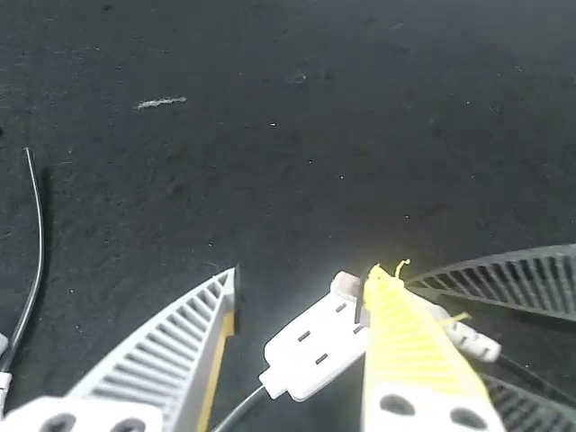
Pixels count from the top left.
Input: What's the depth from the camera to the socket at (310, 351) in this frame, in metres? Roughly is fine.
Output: It's 0.18 m away.
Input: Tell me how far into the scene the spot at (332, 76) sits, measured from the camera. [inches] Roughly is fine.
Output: Maybe 12 in.
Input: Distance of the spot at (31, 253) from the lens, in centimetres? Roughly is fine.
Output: About 22 cm from the camera.
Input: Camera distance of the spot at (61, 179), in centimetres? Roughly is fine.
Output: The spot at (61, 179) sits about 25 cm away.
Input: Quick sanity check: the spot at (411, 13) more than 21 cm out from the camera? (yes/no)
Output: Yes
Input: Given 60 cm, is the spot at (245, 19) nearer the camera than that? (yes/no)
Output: Yes
